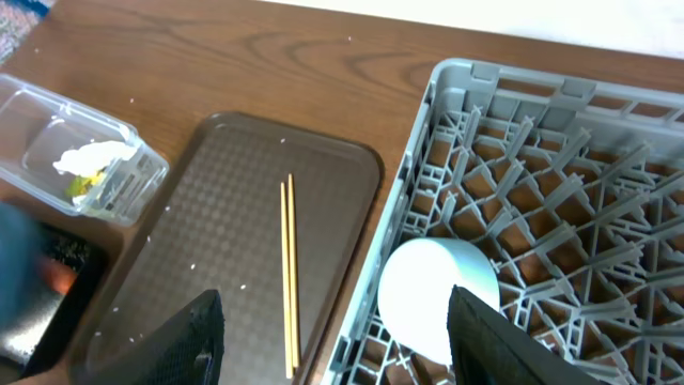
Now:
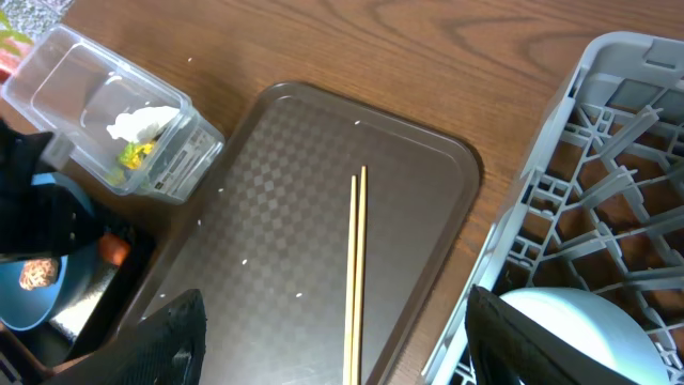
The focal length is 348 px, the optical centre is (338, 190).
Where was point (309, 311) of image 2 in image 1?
[252, 299]
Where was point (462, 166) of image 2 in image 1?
[367, 166]
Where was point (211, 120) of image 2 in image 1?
[155, 149]
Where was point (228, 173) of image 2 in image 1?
[173, 193]
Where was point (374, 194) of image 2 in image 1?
[300, 195]
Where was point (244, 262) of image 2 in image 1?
[192, 267]
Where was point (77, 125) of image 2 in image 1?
[19, 167]
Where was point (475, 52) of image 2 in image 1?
[370, 80]
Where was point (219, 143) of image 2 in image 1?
[164, 168]
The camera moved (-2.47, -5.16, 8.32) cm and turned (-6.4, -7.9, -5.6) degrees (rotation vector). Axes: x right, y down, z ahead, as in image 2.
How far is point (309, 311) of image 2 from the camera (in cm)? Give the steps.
Match in image 1: (252, 299)
Lens distortion: small
With the camera's turn undone = (252, 299) rotated by (6.4, 7.9, 5.6) degrees = (295, 249)
Disparity in y = 249 - 311 = -62 px
Pixels from centre = 249 - 190 = 59 px
Depth = (focal length * move down - pixels from centre * move ahead) / disparity = (348 * (-5.16) - 59 * 8.32) / (-62) = (-1795.68 - 490.88) / (-62) = -2286.56 / (-62) = 36.9 cm
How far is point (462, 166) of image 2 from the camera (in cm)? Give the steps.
Match in image 1: (367, 166)
Lens distortion: small
With the camera's turn undone = (367, 166) rotated by (6.4, 7.9, 5.6) degrees = (421, 131)
Disparity in x = 421 - 462 = -41 px
Pixels from centre = 421 - 338 = 83 px
Depth = (focal length * move right - pixels from centre * move ahead) / disparity = (348 * (-2.47) - 83 * 8.32) / (-41) = (-859.56 - 690.56) / (-41) = -1550.12 / (-41) = 37.8 cm
